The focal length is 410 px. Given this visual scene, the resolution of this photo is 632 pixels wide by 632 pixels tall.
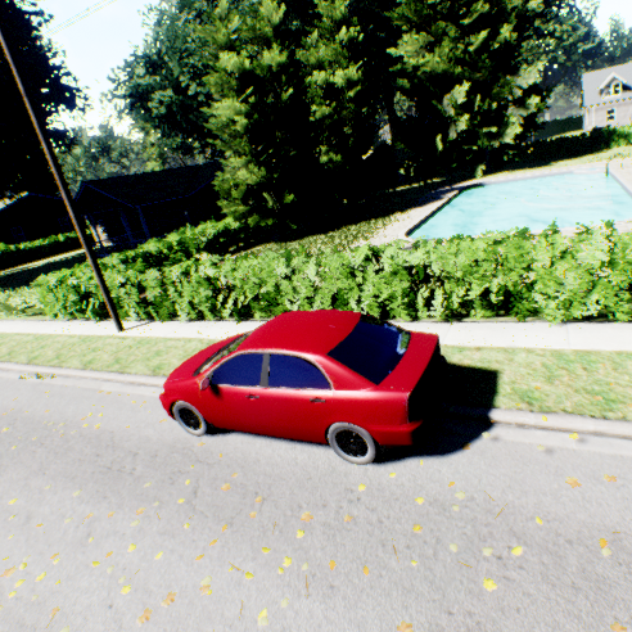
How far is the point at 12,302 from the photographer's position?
1891 cm

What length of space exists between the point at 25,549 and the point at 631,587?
6831 millimetres

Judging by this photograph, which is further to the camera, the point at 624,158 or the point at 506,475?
the point at 624,158

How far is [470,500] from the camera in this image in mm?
4660

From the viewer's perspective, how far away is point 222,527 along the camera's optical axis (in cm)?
519

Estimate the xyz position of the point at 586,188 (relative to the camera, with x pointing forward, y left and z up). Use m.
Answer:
(26.89, -18.82, 8.89)

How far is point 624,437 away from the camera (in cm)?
495

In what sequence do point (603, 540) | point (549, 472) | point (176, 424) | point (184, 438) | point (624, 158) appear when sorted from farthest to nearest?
point (624, 158), point (176, 424), point (184, 438), point (549, 472), point (603, 540)

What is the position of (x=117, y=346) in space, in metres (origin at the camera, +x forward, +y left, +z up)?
(12.31, 5.64, -0.84)

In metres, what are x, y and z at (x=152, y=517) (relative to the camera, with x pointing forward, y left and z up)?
(5.66, 2.12, -2.62)

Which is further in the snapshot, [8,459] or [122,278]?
[122,278]

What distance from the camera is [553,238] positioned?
7.70 meters

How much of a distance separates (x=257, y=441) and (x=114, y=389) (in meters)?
4.77

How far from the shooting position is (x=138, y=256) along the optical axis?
1961 cm

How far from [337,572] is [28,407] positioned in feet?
28.6

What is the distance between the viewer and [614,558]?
3.69m

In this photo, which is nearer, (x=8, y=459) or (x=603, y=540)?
(x=603, y=540)

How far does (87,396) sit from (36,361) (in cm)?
406

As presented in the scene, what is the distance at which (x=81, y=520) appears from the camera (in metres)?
5.92

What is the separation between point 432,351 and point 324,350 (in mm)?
1506

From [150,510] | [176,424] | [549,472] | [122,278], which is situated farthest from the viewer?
[122,278]

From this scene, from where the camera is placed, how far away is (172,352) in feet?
35.6

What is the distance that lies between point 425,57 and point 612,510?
40.7m
